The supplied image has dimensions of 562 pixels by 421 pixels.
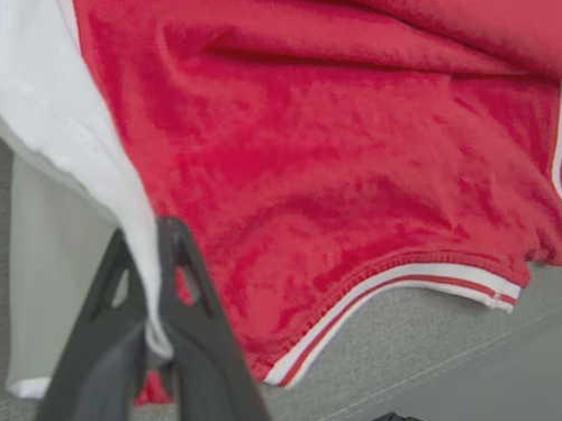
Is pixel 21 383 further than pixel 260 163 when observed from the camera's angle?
No

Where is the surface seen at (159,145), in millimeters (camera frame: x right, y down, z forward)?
(-42, -23, 190)

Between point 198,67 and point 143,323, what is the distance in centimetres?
14.6

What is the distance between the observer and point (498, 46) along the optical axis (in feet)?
0.94

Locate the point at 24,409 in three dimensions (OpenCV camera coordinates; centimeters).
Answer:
(-8.0, 6.4, 16.1)

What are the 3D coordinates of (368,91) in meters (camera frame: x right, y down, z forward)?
(0.036, -0.051, 0.251)

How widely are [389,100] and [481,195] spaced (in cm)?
7.0

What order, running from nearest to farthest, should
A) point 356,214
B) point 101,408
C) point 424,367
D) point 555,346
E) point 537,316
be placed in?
point 101,408
point 356,214
point 424,367
point 537,316
point 555,346

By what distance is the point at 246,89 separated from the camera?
0.22 m

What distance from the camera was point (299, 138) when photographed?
22.8cm

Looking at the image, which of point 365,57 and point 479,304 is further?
point 479,304

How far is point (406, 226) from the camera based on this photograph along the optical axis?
0.27 meters

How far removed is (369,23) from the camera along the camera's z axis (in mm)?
246

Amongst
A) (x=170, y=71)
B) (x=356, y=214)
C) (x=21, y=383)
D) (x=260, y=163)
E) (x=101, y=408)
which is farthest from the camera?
(x=356, y=214)

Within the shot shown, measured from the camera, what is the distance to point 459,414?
835 mm

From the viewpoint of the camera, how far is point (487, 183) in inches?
11.40

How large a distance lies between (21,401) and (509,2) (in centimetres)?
28.2

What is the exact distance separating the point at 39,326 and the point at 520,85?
271 mm

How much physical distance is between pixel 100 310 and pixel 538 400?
100.6cm

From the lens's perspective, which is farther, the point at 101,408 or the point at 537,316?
the point at 537,316

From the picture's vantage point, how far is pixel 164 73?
0.610ft

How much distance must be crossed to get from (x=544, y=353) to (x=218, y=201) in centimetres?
92.8

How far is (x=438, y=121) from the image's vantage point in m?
0.27
